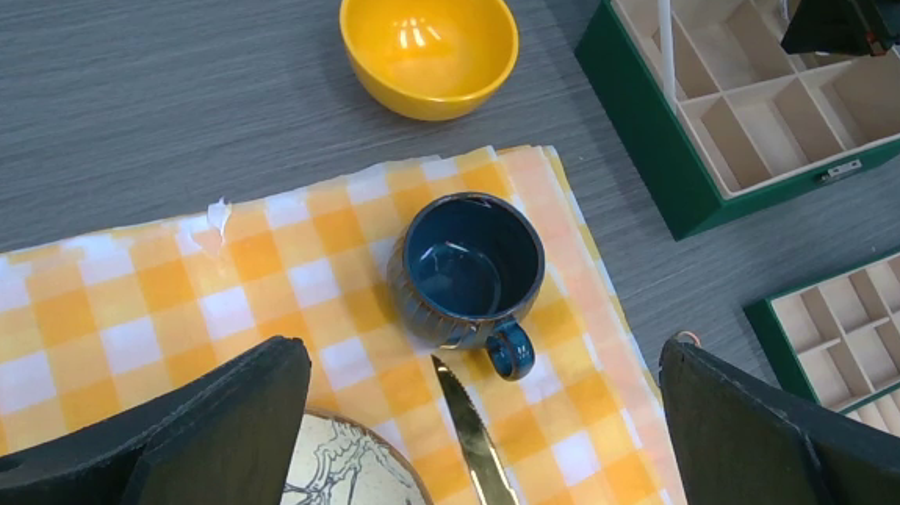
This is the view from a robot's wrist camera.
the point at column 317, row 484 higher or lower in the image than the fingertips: lower
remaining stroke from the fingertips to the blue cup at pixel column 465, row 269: 16.7 cm
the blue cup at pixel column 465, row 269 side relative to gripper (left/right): left
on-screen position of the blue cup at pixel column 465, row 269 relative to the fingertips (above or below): above
